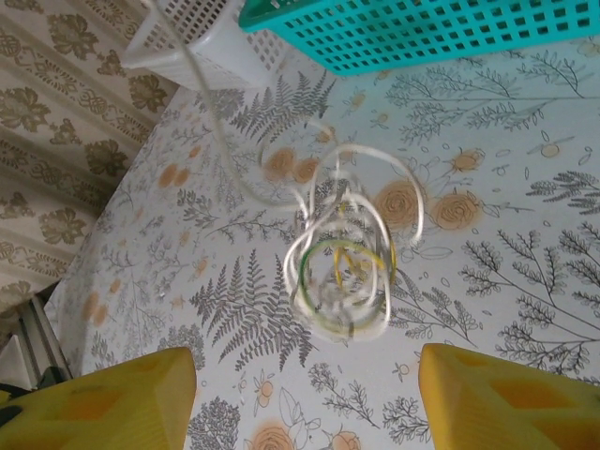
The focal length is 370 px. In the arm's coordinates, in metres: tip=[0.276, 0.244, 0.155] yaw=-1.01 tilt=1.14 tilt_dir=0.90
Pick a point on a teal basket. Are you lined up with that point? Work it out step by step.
Teal basket: at (352, 37)
Going straight down, the gripper lands at: (463, 413)
Gap right in the image: about -0.002 m
Gap up in the image: about 0.264 m
Image right, in the arm's axes = (cos(yaw), sin(yaw)) = (cos(-1.01), sin(-1.01)) = (0.532, -0.847)
Image up, in the arm's axes = (-sin(yaw), cos(yaw)) = (0.847, 0.532)
Move = gap right * image right + gap up * image up = -0.002 * (0.532, -0.847) + 0.264 * (0.847, 0.532) = (0.223, 0.142) m
Goal = tip + move = (0.276, 0.244) + (0.223, 0.142) = (0.499, 0.386) m
Distance to move = sqrt(0.223^2 + 0.142^2) = 0.264 m
Lined up (within 0.02 m)? 0.264 >= 0.02, so no
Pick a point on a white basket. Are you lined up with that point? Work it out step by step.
White basket: at (234, 58)
Going straight down, the gripper lands at: (463, 413)
Gap right in the image: about -0.132 m
Gap up in the image: about 0.345 m
Image right, in the arm's axes = (cos(yaw), sin(yaw)) = (cos(-1.01), sin(-1.01)) = (0.532, -0.847)
Image up, in the arm's axes = (-sin(yaw), cos(yaw)) = (0.847, 0.532)
Move = gap right * image right + gap up * image up = -0.132 * (0.532, -0.847) + 0.345 * (0.847, 0.532) = (0.222, 0.295) m
Goal = tip + move = (0.276, 0.244) + (0.222, 0.295) = (0.498, 0.539) m
Distance to move = sqrt(0.222^2 + 0.295^2) = 0.369 m
Lined up (within 0.02 m)? 0.369 >= 0.02, so no
